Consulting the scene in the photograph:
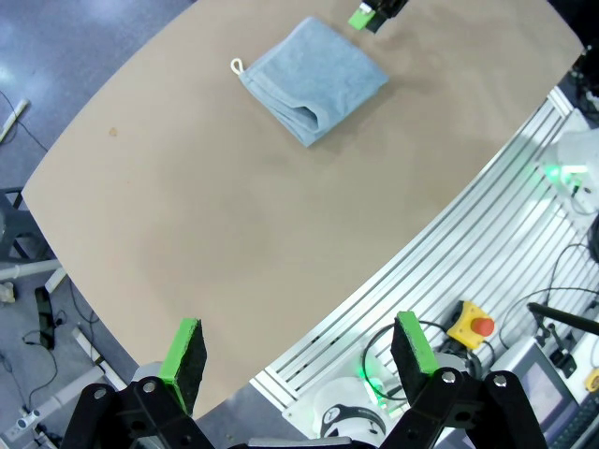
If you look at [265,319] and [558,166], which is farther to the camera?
[558,166]

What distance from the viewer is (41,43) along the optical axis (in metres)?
1.433

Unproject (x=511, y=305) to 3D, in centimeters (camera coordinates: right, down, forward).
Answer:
(49.7, 17.4, 67.2)

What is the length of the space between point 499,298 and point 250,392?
1.188 metres

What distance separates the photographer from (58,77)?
4.714 ft

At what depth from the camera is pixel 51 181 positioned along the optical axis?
550mm

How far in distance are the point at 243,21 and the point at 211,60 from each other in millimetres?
97

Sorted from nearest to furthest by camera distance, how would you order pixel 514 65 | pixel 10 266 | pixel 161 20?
1. pixel 514 65
2. pixel 10 266
3. pixel 161 20

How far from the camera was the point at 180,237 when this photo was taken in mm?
546

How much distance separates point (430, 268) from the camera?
67.4cm

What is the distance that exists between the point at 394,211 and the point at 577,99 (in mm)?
734

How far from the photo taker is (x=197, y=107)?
54.0 cm

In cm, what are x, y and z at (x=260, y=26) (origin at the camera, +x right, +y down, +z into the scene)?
(-6.8, -36.8, 53.4)

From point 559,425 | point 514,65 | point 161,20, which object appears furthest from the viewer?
point 161,20

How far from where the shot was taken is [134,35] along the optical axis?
1.422 metres

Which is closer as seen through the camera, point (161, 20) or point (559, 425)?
point (559, 425)

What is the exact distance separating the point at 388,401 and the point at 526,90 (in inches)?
27.06

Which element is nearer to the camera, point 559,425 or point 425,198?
point 425,198

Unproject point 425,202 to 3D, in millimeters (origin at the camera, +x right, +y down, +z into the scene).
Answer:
(209, -47, 534)

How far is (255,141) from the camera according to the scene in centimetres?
53.9

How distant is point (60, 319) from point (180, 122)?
1.552 m

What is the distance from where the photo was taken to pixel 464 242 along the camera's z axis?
26.43 inches

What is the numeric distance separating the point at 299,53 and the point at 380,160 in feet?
0.756
